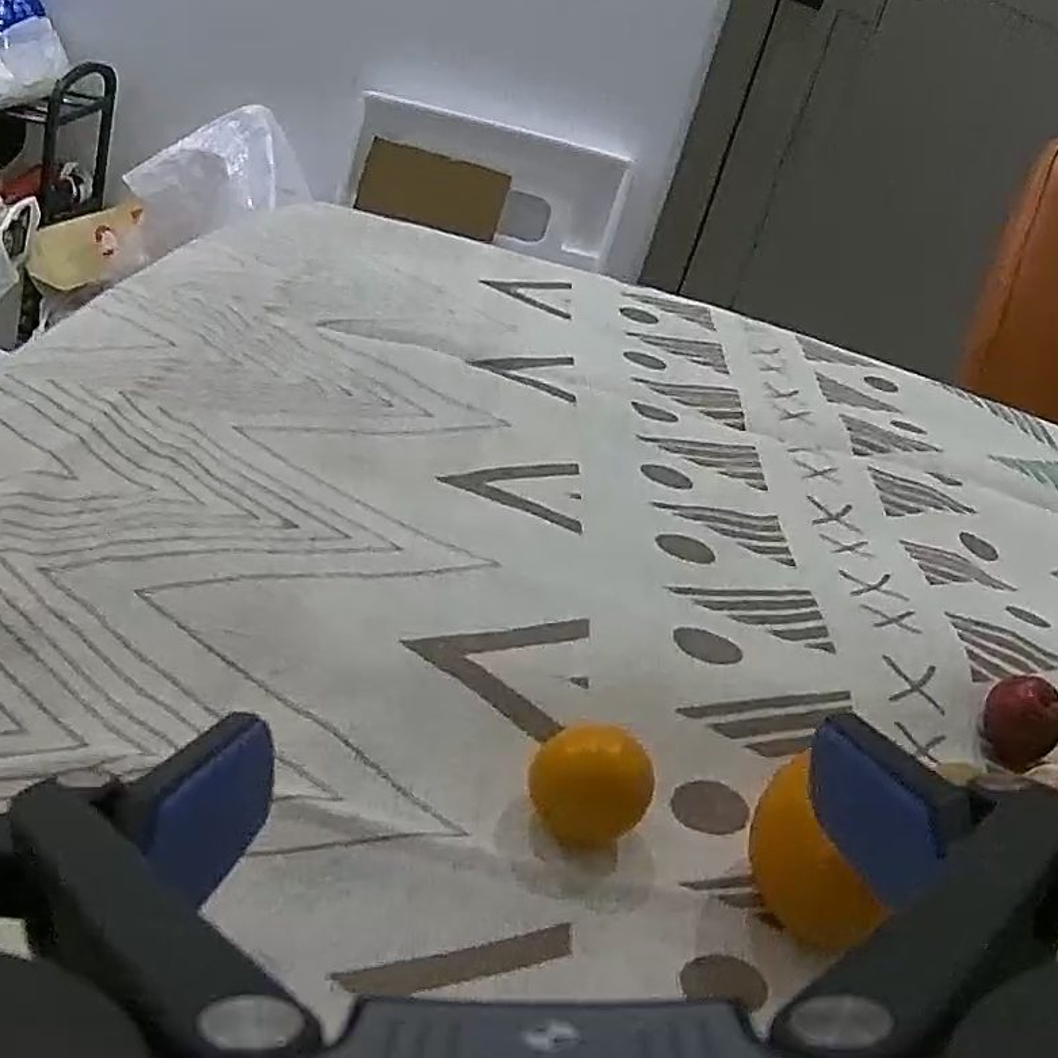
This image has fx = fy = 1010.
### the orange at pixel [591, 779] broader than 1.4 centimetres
Yes

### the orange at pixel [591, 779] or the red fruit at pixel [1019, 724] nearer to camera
The orange

